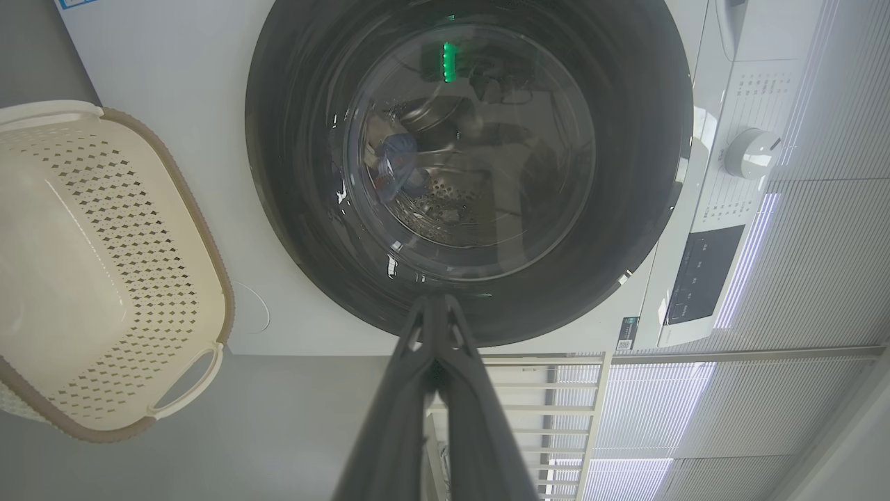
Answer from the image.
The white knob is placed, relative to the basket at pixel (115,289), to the right in this shot.
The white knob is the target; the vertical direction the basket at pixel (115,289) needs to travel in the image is up.
